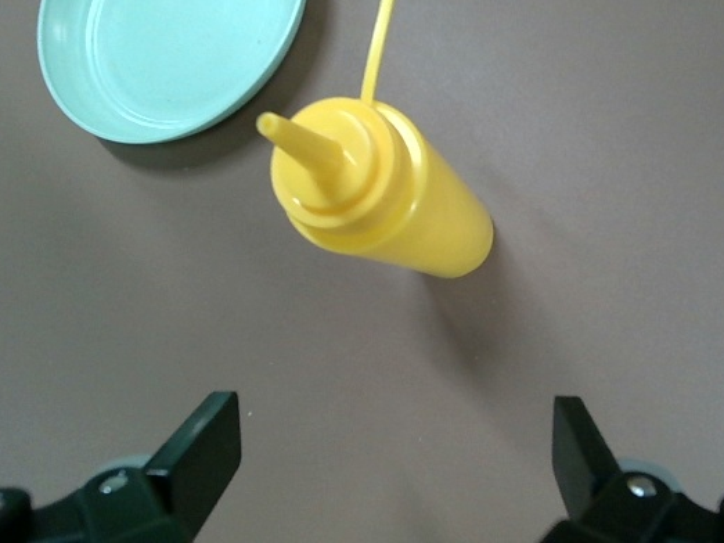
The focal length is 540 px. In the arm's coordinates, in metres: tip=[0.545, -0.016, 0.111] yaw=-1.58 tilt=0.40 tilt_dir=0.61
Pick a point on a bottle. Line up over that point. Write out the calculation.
Bottle: at (377, 187)
Going straight down, the gripper lands at: (468, 374)
Error right in the image ≈ 0.003 m
Error up in the image ≈ 0.061 m
Image right, in the arm's axes = (cos(yaw), sin(yaw)) = (cos(-1.58), sin(-1.58)) = (-0.009, -1.000)
Image up, in the arm's axes = (-sin(yaw), cos(yaw)) = (1.000, -0.009)
Move = error right · image right + error up · image up = 0.003 · (-0.009, -1.000) + 0.061 · (1.000, -0.009) = (0.061, -0.004) m
Target = tip + move = (0.545, -0.016) + (0.061, -0.004) = (0.606, -0.020) m
Length of the move = √(0.061² + (-0.004)²) = 0.061 m
Already lined up (within 0.02 m)? 0.061 ≥ 0.02, so no
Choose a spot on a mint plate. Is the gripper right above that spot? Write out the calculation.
Mint plate: at (169, 11)
Going straight down, the gripper lands at: (468, 374)
Error right in the image ≈ -0.199 m
Error up in the image ≈ 0.237 m
Image right, in the arm's axes = (cos(yaw), sin(yaw)) = (cos(-1.58), sin(-1.58)) = (-0.009, -1.000)
Image up, in the arm's axes = (-sin(yaw), cos(yaw)) = (1.000, -0.009)
Move = error right · image right + error up · image up = -0.199 · (-0.009, -1.000) + 0.237 · (1.000, -0.009) = (0.239, 0.197) m
Target = tip + move = (0.545, -0.016) + (0.239, 0.197) = (0.784, 0.181) m
Length of the move = √(0.239² + 0.197²) = 0.310 m
Lined up (within 0.02 m)? 0.310 ≥ 0.02, so no
